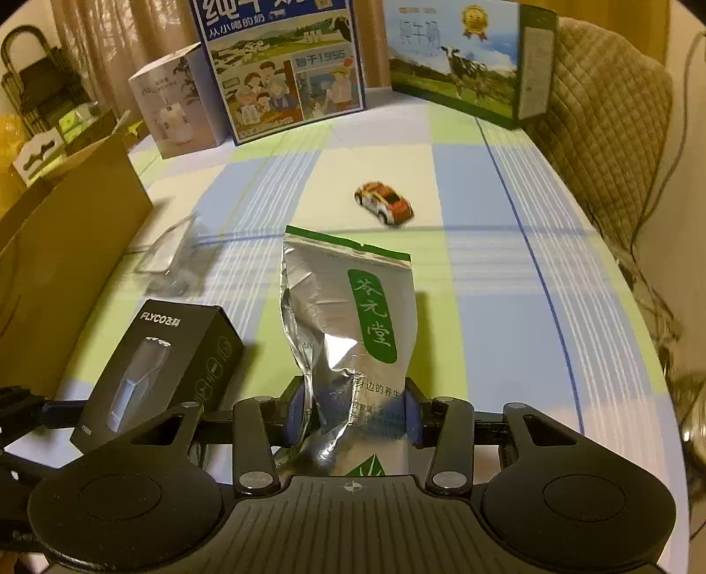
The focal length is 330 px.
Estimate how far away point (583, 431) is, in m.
0.160
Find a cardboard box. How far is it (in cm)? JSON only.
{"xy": [89, 238], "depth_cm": 27.8}
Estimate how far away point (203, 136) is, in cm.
46.3
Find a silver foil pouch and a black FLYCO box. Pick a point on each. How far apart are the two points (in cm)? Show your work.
Silver foil pouch: at (349, 307), depth: about 13.9 cm
Black FLYCO box: at (180, 353), depth: about 18.2 cm
Difference across the image: about 10.8 cm
Depth difference = 18.2 - 13.9 = 4.3 cm
Straight-line distance = sqrt(difference across the image^2 + depth difference^2) = sqrt(10.8^2 + 4.3^2) = 11.6 cm
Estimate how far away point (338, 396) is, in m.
0.116
